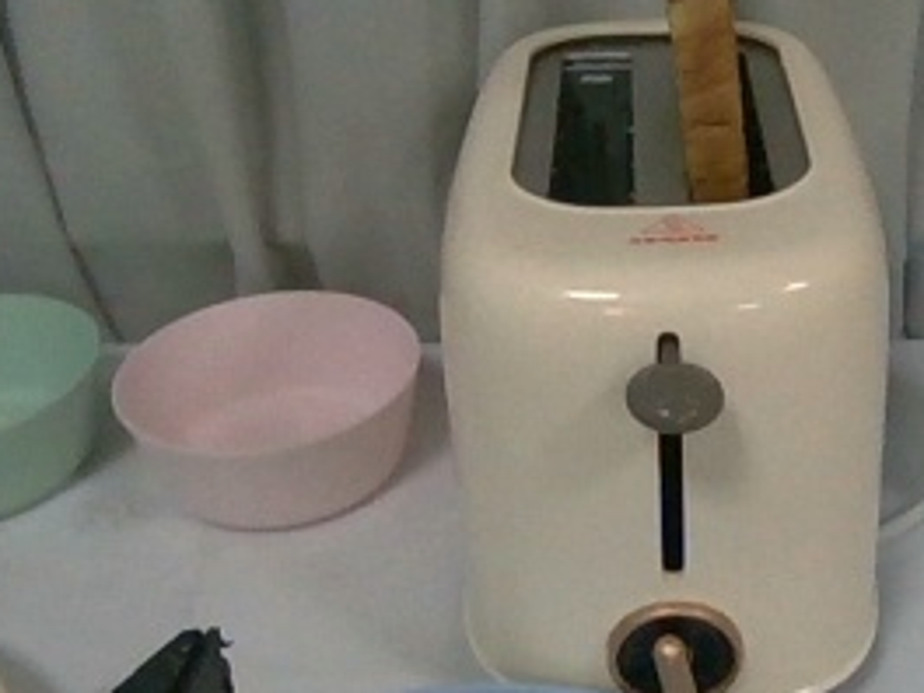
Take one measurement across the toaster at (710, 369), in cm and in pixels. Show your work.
Physical span ≈ 12.2 cm
Edge pixels: (446, 369), (887, 369)
Span in the image = 887 - 446 = 441 px
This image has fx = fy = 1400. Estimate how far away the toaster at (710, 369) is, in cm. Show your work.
Depth = focal length * physical span / span in the image = 1400 * 12.2 / 441 = 38.7 cm
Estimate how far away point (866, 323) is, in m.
0.376
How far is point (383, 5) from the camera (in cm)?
51.7
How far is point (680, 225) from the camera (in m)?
0.377
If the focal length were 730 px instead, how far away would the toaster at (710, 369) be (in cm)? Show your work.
Depth = focal length * physical span / span in the image = 730 * 12.2 / 441 = 20.2 cm
